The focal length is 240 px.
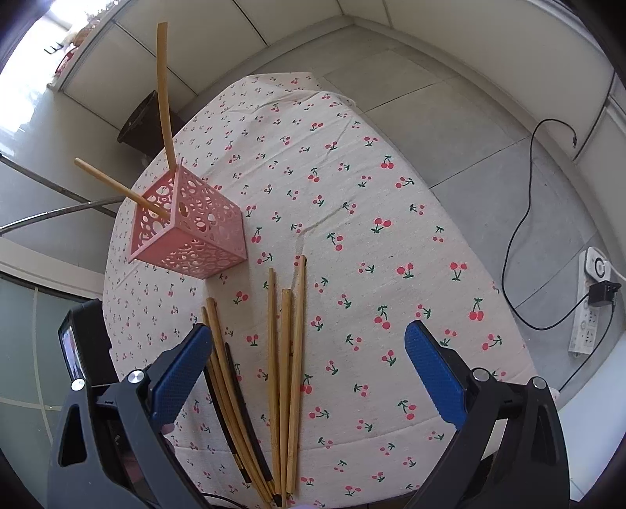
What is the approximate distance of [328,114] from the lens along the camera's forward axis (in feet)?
0.847

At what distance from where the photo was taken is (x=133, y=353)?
30.0cm

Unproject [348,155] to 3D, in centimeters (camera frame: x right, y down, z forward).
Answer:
(4.1, -10.7, 23.0)

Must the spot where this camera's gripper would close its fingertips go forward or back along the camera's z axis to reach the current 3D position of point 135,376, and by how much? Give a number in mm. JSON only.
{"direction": "back", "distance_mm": 66}

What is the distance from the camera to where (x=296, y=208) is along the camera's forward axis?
23.7 cm

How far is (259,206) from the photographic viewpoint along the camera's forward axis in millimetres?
258

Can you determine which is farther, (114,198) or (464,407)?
(114,198)

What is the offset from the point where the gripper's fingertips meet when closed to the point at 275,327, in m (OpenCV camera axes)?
(-0.032, 0.025, 0.083)

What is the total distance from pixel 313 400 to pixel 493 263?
1.328 ft

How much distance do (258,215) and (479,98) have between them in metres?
0.696

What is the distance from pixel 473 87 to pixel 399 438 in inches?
32.67

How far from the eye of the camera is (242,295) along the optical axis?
0.236 meters

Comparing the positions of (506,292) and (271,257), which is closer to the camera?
(271,257)

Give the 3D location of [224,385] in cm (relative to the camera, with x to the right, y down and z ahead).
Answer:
(-8.9, 13.2, 21.7)

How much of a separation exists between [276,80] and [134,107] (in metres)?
0.921

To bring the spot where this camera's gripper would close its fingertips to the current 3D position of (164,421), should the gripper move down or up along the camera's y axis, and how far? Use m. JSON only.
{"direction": "down", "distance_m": 0.020}

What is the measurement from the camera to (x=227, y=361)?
224mm

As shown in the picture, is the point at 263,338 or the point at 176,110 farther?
the point at 176,110

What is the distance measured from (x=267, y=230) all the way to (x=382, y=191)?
0.120 metres

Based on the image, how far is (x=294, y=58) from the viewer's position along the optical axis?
801mm

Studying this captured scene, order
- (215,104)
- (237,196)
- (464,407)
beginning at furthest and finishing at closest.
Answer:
(215,104) > (237,196) > (464,407)

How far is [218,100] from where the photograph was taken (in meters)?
0.380

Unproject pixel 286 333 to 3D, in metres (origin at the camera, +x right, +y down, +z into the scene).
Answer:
(-0.020, 0.064, 0.203)

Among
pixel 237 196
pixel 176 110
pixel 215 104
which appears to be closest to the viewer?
pixel 237 196

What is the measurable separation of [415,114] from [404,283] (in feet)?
1.794

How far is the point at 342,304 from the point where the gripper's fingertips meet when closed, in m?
0.070

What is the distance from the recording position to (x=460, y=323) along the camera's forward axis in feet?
0.497
